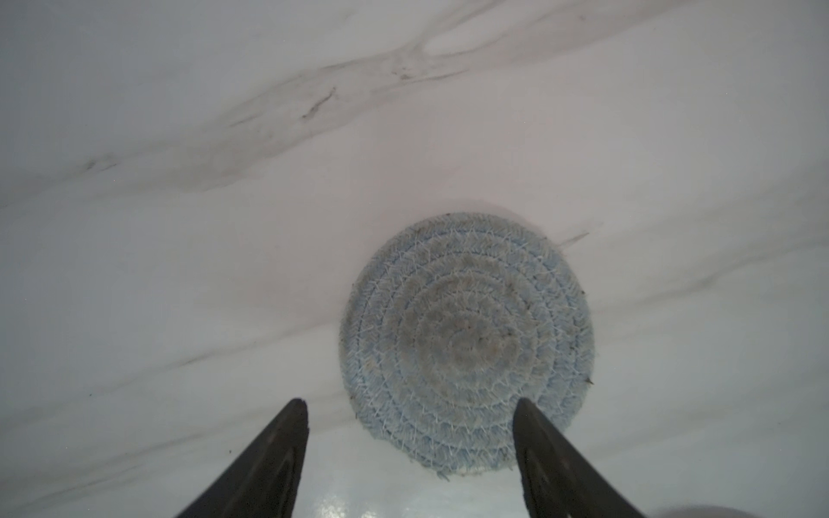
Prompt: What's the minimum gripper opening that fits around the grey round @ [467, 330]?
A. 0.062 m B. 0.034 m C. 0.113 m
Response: C

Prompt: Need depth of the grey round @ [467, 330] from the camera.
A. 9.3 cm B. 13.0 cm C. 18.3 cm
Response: B

